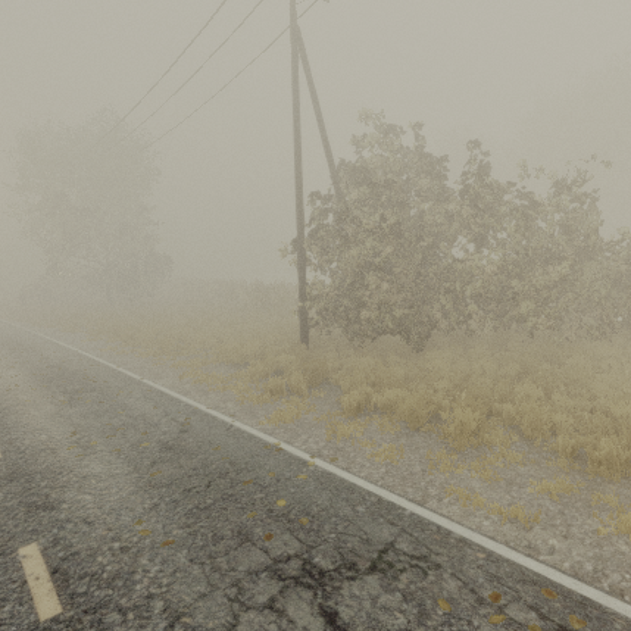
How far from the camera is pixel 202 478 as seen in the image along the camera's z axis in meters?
7.03

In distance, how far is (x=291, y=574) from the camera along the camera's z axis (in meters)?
4.73

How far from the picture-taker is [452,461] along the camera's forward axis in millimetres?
7232

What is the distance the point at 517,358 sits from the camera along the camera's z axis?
11749 mm

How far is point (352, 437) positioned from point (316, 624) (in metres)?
4.55

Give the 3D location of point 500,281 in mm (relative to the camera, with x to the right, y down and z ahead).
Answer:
(5380, -980, 13116)

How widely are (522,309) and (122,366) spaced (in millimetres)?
12656

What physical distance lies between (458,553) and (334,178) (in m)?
13.6

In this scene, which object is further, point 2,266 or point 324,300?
point 2,266

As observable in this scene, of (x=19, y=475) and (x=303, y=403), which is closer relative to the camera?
(x=19, y=475)

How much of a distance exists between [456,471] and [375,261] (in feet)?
23.2

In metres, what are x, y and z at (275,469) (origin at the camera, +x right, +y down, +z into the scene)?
(-0.55, 2.29, 7.15)

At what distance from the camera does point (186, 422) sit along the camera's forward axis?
9.61 metres

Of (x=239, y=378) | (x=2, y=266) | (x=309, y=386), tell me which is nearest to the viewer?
(x=309, y=386)

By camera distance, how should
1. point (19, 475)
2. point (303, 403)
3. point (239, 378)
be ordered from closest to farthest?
point (19, 475) < point (303, 403) < point (239, 378)

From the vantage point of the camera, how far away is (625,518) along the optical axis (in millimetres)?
5089

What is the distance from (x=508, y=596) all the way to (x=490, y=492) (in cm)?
219

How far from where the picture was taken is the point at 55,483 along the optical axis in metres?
7.32

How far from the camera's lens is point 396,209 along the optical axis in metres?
14.1

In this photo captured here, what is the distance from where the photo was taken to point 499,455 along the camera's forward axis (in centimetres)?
718

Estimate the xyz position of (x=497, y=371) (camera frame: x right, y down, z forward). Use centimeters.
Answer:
(431, 131, 1075)

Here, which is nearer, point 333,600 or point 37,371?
point 333,600
